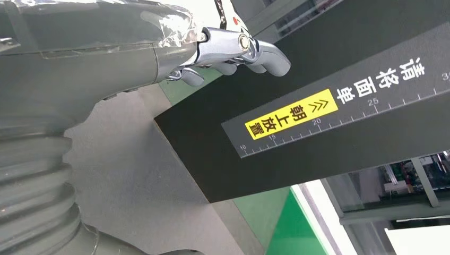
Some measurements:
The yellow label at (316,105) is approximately 2 cm in width.
